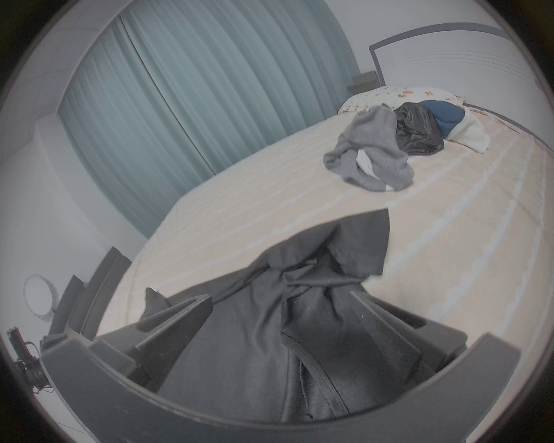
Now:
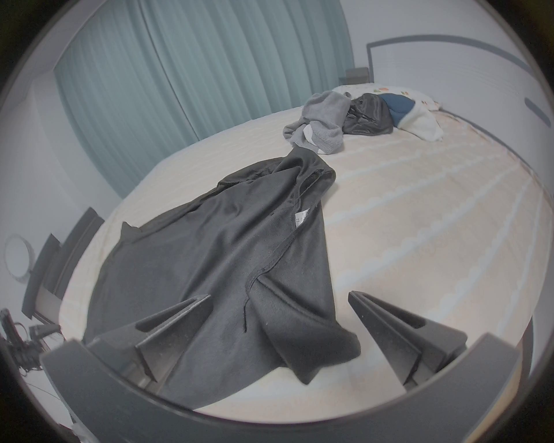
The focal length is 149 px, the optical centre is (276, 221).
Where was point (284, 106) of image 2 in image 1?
[296, 124]
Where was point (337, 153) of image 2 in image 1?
[407, 187]
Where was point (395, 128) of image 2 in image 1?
[445, 140]
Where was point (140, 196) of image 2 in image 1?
[162, 245]
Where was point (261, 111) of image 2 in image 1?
[275, 134]
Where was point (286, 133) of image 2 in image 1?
[328, 162]
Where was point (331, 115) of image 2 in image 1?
[392, 139]
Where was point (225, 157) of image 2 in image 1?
[256, 198]
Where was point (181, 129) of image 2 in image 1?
[196, 163]
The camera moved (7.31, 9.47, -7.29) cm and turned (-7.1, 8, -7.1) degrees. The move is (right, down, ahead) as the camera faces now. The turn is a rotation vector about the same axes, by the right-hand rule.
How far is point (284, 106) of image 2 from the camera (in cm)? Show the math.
In image 1: (296, 124)
Lens distortion: too large to triangulate
Estimated depth ≈ 116.8 cm
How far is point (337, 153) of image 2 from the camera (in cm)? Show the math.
In image 1: (407, 187)
Lens distortion: too large to triangulate
Estimated depth ≈ 30.3 cm
